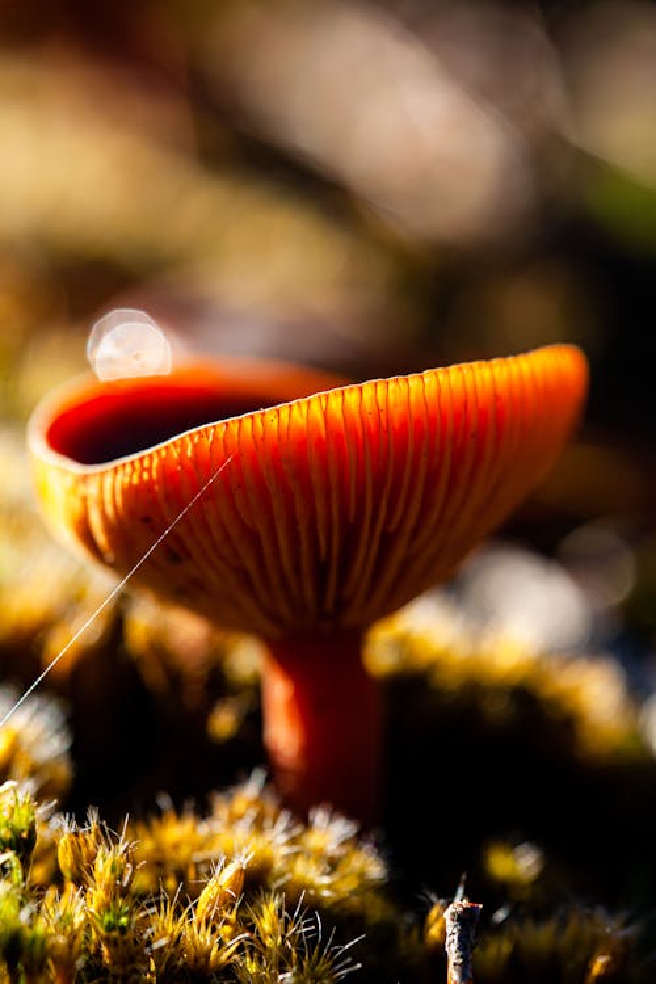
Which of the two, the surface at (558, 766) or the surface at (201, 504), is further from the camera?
the surface at (558, 766)
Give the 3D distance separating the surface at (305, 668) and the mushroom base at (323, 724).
approximately 0.004 metres
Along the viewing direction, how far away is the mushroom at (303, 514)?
approximately 0.087 metres
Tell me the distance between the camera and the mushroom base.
approximately 0.102 metres
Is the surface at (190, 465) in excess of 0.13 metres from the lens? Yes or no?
no
